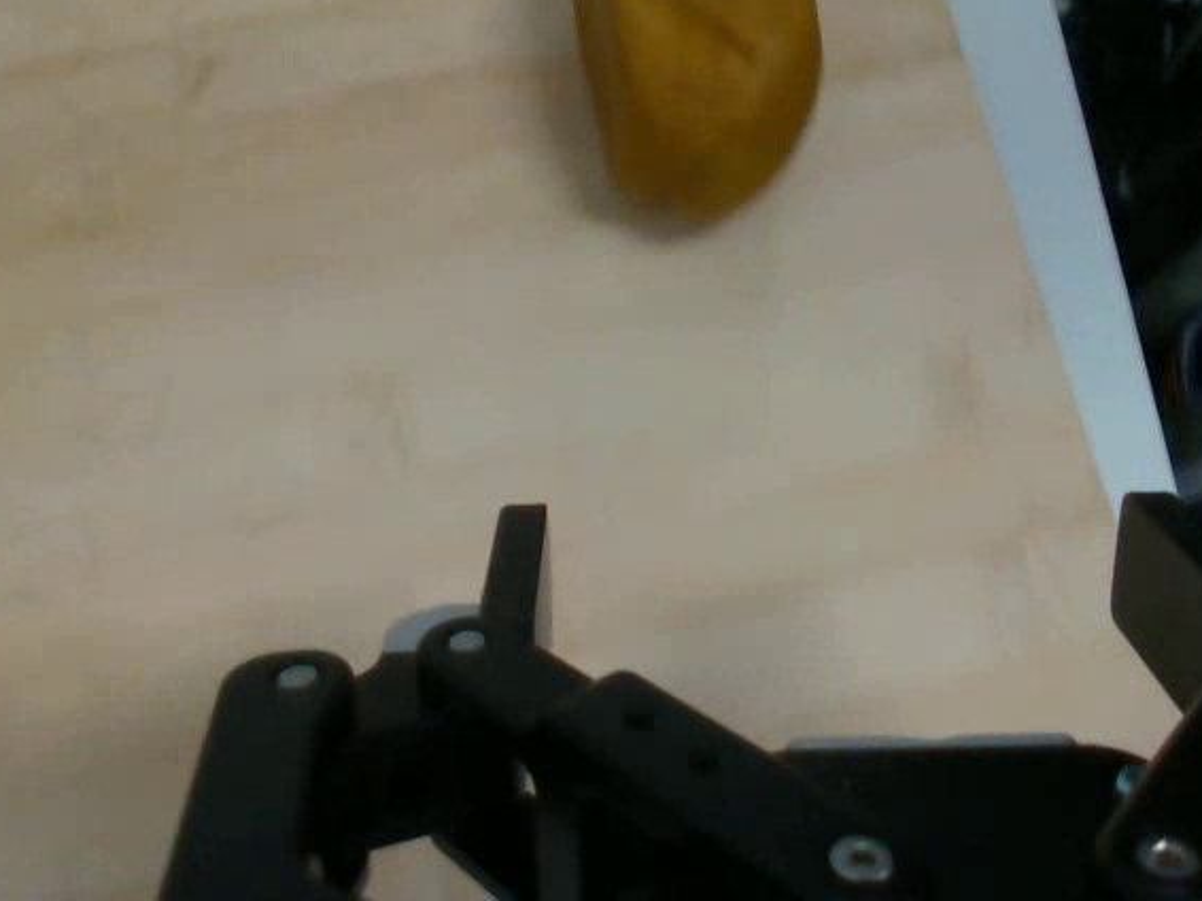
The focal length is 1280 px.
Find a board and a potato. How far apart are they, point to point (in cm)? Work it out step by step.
Board: at (262, 307), depth ≈ 29.9 cm
Potato: at (695, 37), depth ≈ 27.1 cm
Offset across the image ≈ 11.3 cm
Depth offset = 29.9 - 27.1 = 2.8 cm
Distance = √(offset across the image² + depth offset²) = √(11.3² + 2.8²) = 11.6 cm
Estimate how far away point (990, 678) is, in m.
0.28
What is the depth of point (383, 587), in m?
0.28
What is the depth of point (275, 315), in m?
0.30
